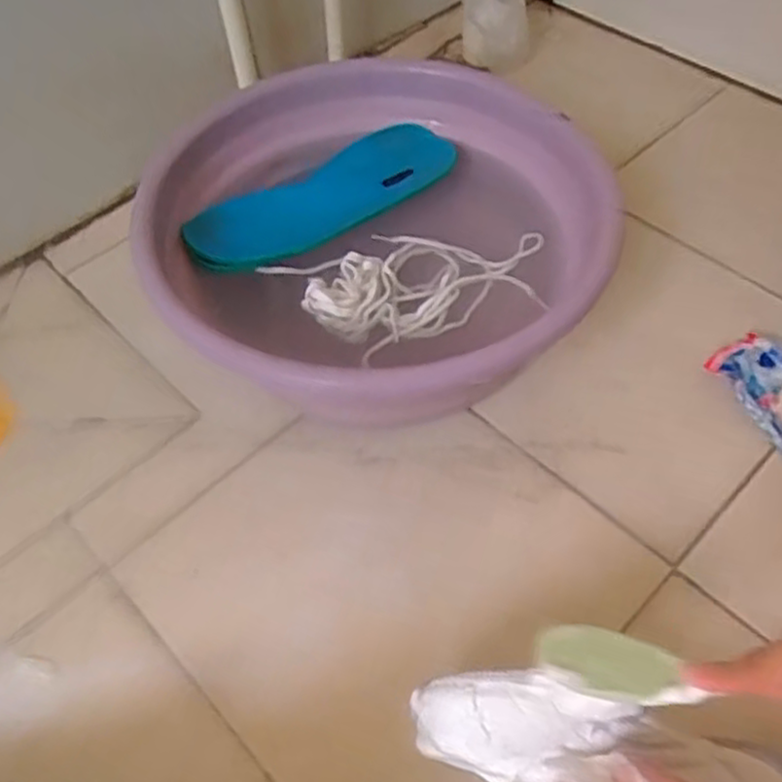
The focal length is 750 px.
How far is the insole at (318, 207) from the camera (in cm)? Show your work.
Endpoints: (193, 259), (454, 143)
True size ≈ 25.5 cm
Size in pixels = √((454 − 193)² + (259 − 143)²) = 286 px
Depth = focal length × true size / size in pixels = 750 × 25.5 / 286 = 66.9 cm
